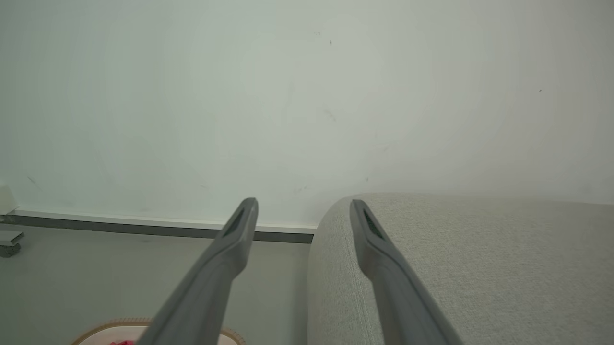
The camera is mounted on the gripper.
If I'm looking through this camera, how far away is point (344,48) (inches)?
It's roughly 21 inches from the lens.
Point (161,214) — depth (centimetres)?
Close to 76 centimetres.
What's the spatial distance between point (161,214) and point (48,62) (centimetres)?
Roughly 48 centimetres.
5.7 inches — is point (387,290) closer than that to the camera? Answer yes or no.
Yes.
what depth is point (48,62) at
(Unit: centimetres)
That's 53 centimetres.
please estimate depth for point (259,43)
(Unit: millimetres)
The depth is 529 millimetres.
